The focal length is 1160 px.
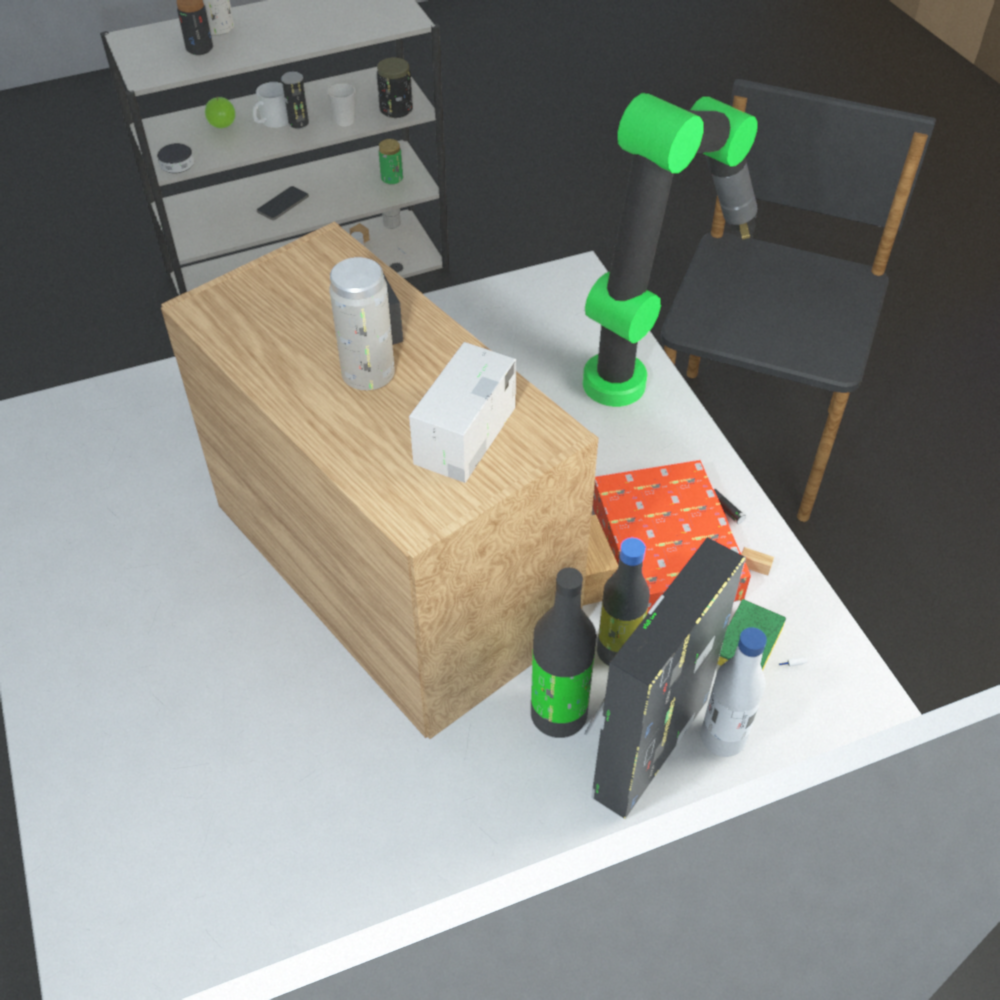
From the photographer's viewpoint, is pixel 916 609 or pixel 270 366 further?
pixel 916 609

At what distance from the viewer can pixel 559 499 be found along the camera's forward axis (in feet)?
4.416

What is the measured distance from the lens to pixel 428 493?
1266 millimetres

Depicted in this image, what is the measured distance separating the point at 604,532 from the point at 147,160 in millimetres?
1692

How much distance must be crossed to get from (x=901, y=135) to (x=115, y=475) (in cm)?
171.6

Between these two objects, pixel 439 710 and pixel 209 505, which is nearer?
pixel 439 710

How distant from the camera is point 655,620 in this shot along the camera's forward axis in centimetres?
124.8

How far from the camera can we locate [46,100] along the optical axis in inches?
156.56

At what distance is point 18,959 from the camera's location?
2131mm

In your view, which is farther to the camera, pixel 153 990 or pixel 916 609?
pixel 916 609

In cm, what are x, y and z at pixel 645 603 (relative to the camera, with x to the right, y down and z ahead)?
(18.5, 13.2, 147.9)

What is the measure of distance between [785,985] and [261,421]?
88.3cm

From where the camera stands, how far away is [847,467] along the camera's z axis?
2904 millimetres

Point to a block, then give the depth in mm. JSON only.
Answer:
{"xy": [758, 561], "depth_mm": 1664}

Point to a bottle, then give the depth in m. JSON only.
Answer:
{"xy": [735, 697], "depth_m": 1.387}

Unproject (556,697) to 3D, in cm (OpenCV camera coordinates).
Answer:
(7.0, 24.4, 143.4)

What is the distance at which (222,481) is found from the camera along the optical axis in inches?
65.59

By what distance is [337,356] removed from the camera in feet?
4.610

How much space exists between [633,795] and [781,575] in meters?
0.442
